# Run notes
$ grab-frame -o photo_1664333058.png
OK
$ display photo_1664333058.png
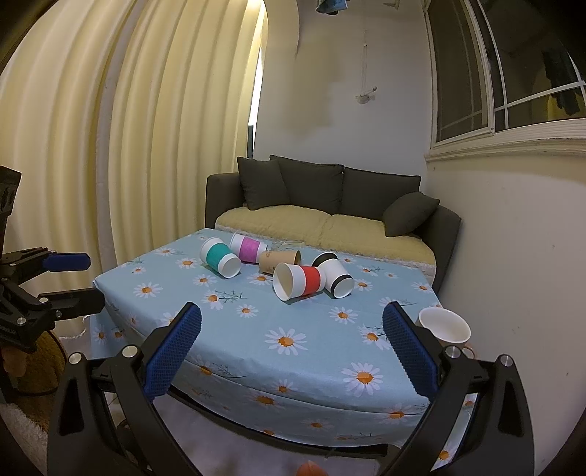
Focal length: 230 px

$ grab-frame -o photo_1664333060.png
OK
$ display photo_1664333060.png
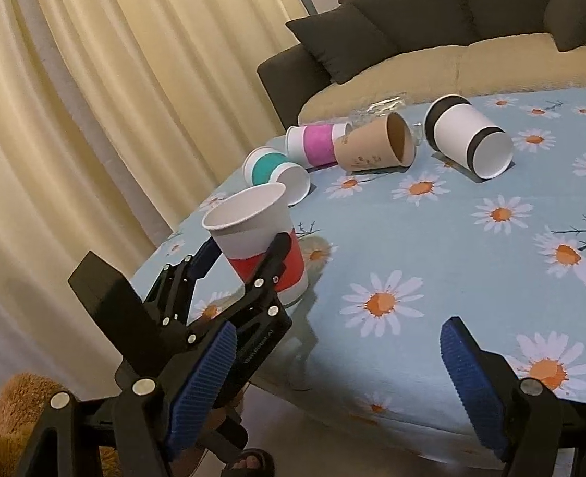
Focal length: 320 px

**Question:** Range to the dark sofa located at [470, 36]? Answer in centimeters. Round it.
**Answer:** 93 cm

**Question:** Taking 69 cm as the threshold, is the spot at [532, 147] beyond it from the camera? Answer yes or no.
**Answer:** no

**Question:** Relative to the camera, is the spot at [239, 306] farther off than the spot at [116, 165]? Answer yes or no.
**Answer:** no

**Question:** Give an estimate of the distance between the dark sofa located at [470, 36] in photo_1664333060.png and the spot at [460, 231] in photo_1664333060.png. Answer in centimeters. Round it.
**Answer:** 118 cm

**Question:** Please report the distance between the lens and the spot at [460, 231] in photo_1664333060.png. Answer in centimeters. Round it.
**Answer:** 25 cm

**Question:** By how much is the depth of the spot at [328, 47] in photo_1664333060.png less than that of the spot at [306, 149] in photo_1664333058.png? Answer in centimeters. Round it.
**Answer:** 57 cm

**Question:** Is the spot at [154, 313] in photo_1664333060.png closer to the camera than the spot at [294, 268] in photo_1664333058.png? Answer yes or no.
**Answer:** yes

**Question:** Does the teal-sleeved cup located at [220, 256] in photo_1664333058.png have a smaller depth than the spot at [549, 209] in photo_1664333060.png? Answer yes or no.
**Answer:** no

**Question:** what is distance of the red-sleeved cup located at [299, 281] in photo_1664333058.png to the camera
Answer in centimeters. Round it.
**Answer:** 42 cm

